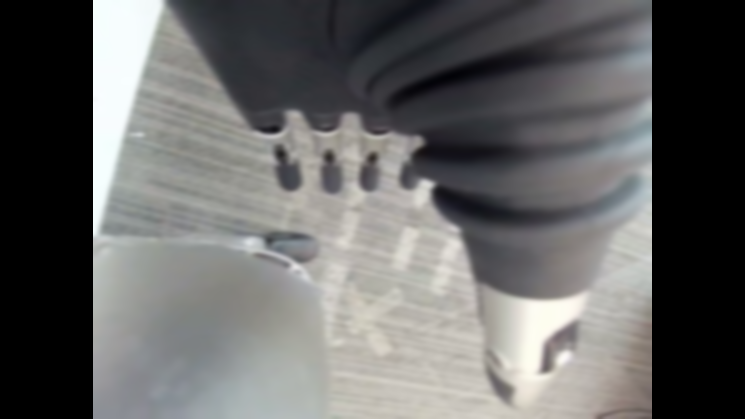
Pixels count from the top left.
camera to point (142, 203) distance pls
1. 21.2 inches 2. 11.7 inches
1.
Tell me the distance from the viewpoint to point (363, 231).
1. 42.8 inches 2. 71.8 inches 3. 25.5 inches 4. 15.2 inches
3.
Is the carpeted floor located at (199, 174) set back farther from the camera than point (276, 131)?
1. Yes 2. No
1.
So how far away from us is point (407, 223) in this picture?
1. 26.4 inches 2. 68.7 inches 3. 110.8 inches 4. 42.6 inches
1.
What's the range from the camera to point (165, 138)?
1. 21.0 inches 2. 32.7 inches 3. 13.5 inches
1.
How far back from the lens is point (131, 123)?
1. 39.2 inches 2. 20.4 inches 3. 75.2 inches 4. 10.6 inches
2.
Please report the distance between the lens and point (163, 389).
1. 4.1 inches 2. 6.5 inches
1.
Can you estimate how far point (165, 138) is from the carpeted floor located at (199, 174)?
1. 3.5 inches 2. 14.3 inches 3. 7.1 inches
1.
